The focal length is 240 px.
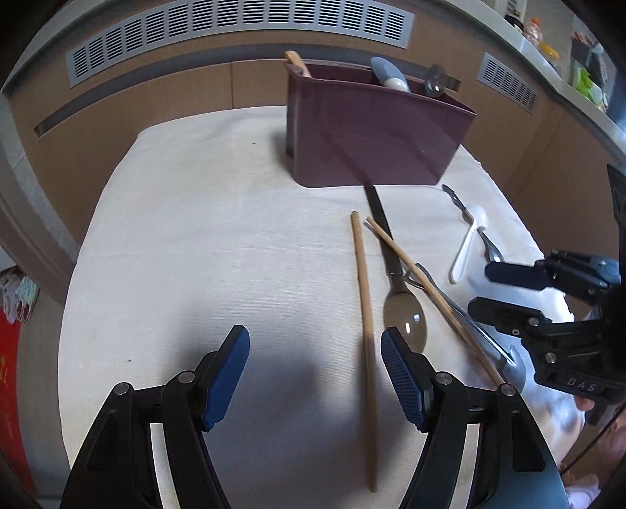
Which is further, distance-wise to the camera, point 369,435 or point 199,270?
point 199,270

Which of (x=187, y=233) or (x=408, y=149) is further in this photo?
(x=408, y=149)

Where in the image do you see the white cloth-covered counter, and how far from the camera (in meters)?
(195,243), 0.170 meters

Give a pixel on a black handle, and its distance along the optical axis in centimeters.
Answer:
(385, 230), 19.7 centimeters

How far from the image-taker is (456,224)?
0.216 metres

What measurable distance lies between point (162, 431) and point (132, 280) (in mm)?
111

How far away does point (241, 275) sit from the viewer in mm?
160

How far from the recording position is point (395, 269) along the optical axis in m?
0.174

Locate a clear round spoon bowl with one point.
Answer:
(435,79)

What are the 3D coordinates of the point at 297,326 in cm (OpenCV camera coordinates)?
(-1.0, 3.8, 14.5)

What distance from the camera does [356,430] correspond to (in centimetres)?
11.2

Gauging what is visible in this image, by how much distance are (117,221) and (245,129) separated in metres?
0.200

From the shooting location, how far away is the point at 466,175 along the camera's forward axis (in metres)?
0.271

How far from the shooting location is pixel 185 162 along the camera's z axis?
0.228 metres

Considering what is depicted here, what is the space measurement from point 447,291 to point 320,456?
0.490ft

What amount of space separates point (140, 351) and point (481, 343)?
0.799 ft

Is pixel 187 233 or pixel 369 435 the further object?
pixel 187 233

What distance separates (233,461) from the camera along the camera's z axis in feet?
0.306

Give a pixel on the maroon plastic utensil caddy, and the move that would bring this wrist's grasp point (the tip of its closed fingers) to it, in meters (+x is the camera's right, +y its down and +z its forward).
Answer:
(368,138), offset (0.047, -0.143, 0.051)

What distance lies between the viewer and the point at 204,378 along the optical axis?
0.073 m

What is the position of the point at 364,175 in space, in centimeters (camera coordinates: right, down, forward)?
(4.9, -8.6, 22.0)

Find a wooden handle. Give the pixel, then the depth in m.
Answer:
(297, 62), 0.161 m

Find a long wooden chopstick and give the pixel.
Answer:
(366, 344)
